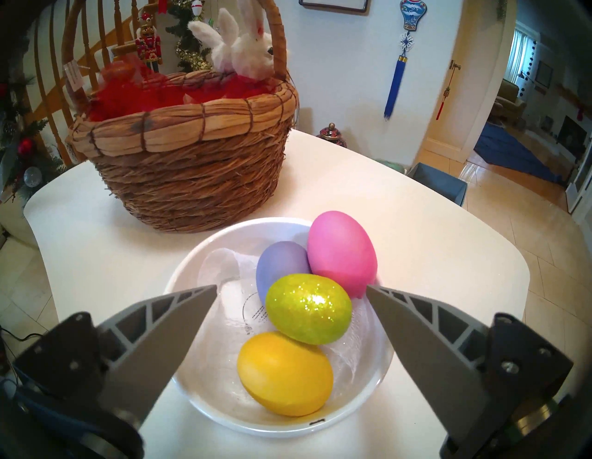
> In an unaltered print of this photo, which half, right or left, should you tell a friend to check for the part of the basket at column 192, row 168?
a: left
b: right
a: left
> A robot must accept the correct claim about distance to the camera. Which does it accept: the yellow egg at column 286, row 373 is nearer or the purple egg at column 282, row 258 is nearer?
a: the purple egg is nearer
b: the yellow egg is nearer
b: the yellow egg is nearer
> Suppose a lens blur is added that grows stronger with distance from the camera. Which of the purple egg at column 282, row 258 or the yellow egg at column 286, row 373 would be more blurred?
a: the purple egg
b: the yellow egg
a: the purple egg
